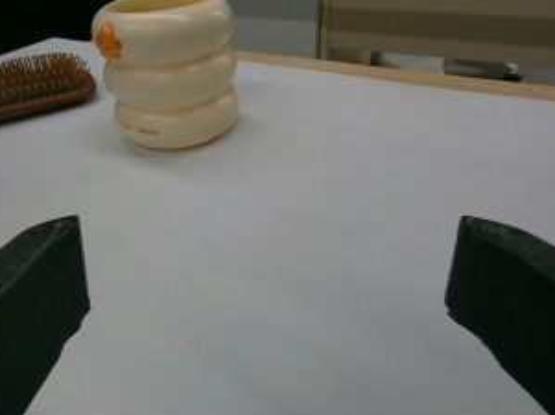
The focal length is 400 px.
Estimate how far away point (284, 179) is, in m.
0.27
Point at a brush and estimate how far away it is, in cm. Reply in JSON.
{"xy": [28, 85], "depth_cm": 39.4}
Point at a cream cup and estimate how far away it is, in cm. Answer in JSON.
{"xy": [163, 26], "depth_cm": 25.7}
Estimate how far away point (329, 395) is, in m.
0.15
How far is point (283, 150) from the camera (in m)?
0.30
